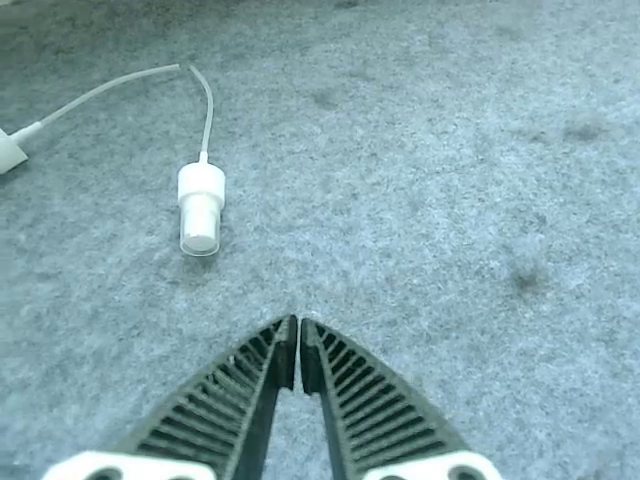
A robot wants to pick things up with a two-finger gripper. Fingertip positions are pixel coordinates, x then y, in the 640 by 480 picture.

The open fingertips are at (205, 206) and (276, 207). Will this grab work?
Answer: No

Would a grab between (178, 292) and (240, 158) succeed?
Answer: Yes

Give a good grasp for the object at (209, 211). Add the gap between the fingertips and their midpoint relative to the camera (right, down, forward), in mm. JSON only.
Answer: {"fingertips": [[158, 219], [249, 215]], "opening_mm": 43, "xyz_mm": [-61, -11, 217]}

